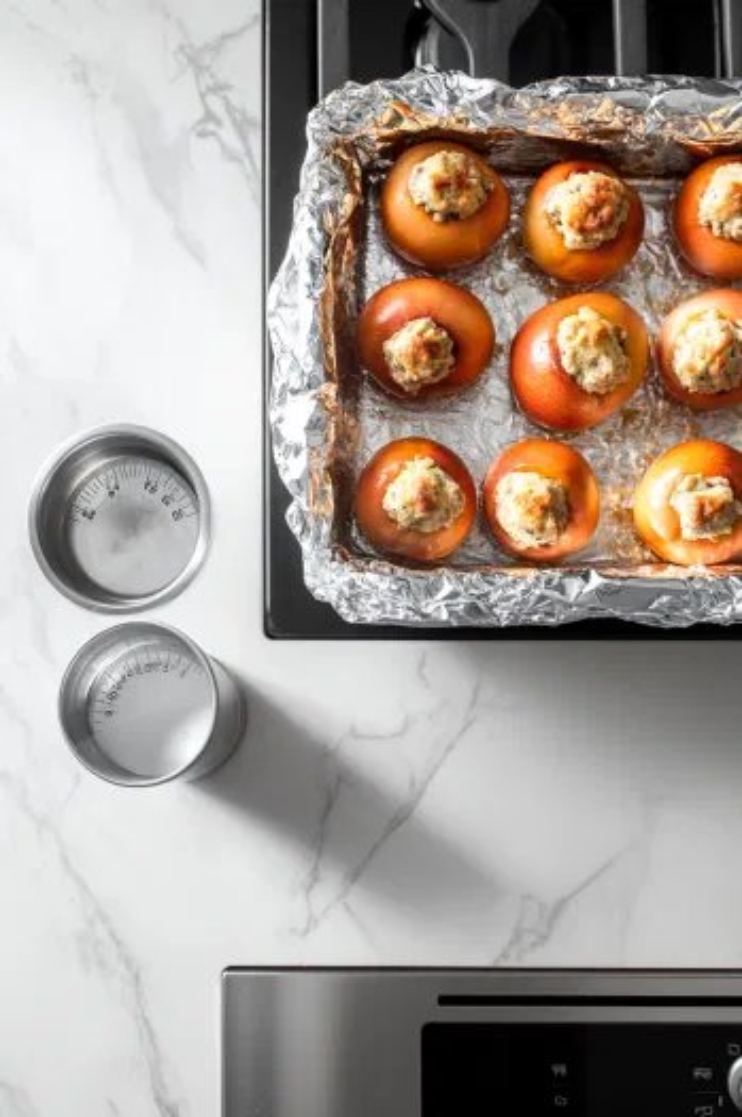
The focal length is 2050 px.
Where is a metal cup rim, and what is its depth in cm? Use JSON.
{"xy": [188, 477], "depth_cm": 101.3}
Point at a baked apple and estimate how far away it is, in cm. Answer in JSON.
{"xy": [579, 360], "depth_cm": 96.6}
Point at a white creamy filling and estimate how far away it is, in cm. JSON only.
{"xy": [594, 352], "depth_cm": 96.6}
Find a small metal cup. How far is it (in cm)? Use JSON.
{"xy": [149, 707], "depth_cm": 99.4}
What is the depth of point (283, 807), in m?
1.016
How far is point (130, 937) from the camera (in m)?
1.019
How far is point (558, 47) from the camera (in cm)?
101.4
